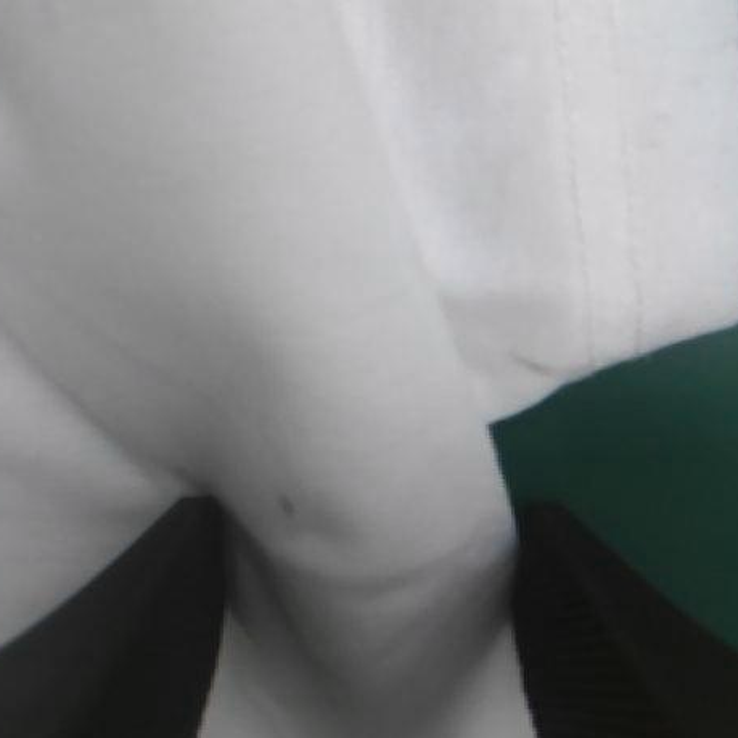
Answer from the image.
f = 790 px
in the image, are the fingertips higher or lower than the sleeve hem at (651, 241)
Lower.
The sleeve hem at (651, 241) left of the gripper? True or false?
False.
